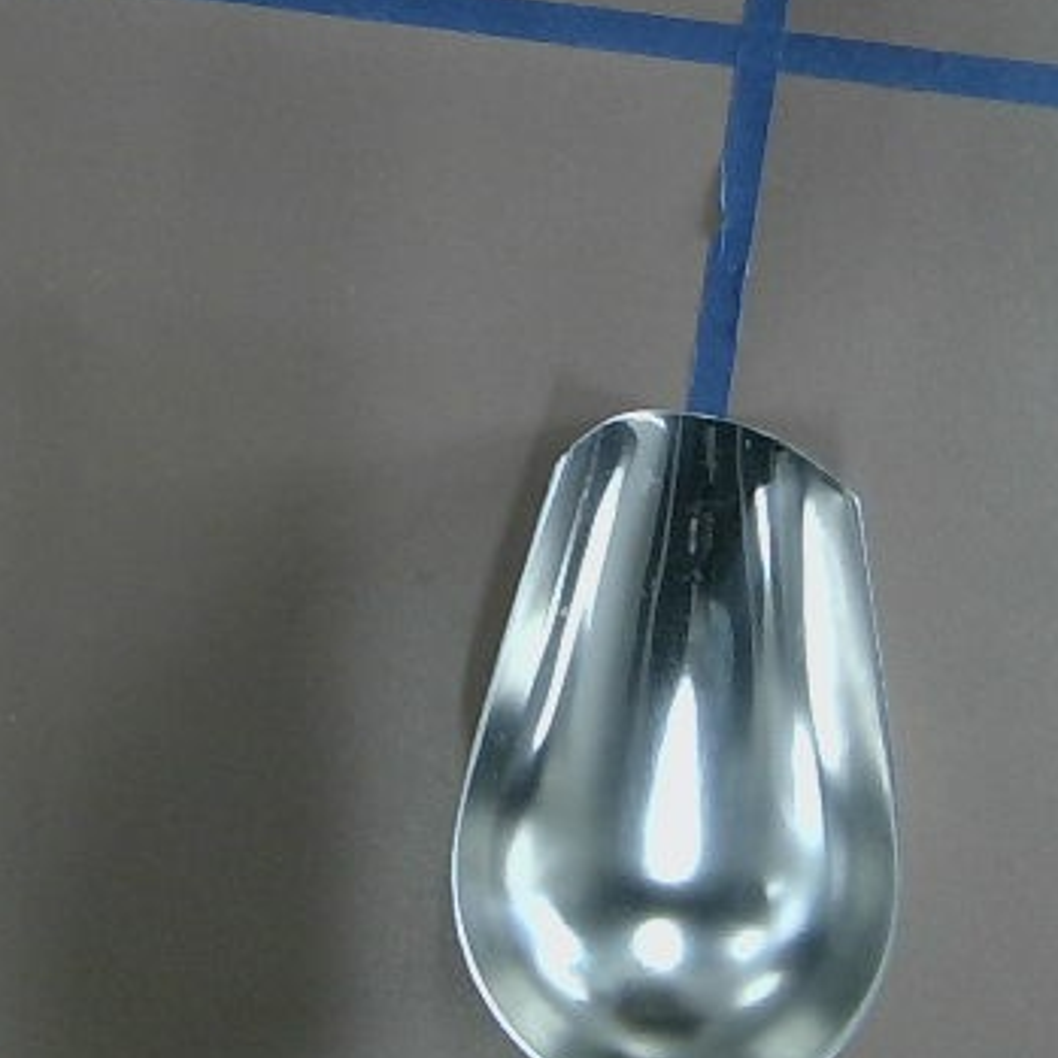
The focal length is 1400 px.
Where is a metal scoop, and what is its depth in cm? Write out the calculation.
Position in the image: (677, 813)
Edge pixels: (477, 741), (883, 741)
Apparent span = 883 − 477 = 406 px
Actual span ≈ 9.2 cm
Distance = focal length × actual span / apparent span = 1400 × 9.2 / 406 = 31.7 cm
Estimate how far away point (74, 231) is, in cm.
34.6
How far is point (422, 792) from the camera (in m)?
0.345
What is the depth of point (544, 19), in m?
0.340
